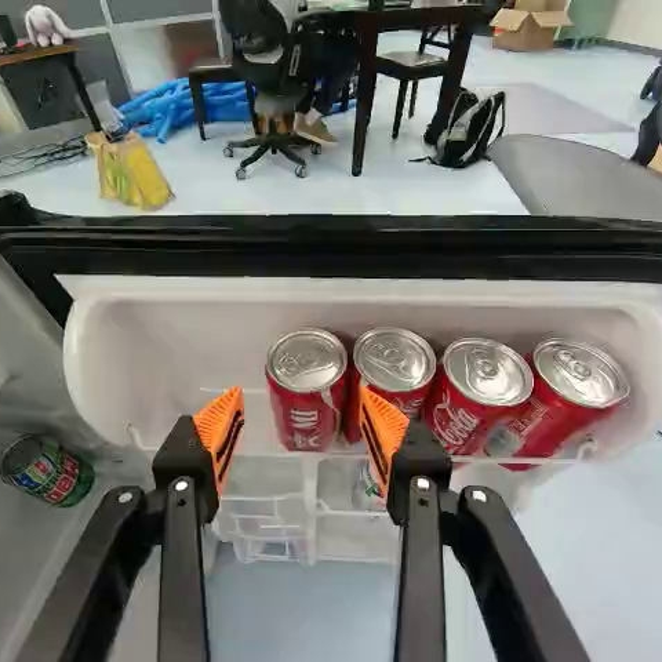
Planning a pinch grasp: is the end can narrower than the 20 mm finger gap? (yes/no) No
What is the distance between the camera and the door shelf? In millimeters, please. 261
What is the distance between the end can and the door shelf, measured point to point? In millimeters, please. 123
